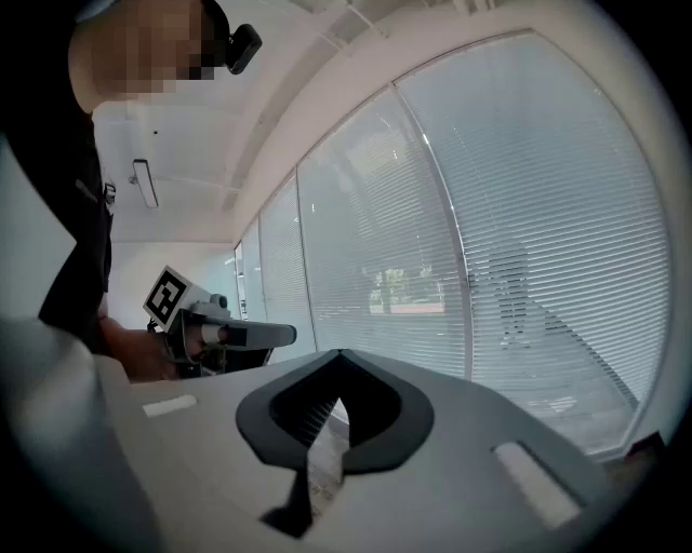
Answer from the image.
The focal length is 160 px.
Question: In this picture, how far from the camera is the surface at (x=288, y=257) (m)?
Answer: 1.466 meters.

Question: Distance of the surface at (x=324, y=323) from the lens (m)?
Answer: 1.180 meters.

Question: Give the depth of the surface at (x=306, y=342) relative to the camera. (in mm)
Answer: 1358 millimeters.

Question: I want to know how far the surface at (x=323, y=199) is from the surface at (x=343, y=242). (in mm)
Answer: 384 millimeters.

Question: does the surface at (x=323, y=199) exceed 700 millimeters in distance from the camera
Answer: Yes.

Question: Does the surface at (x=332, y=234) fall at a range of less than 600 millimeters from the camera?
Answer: No.

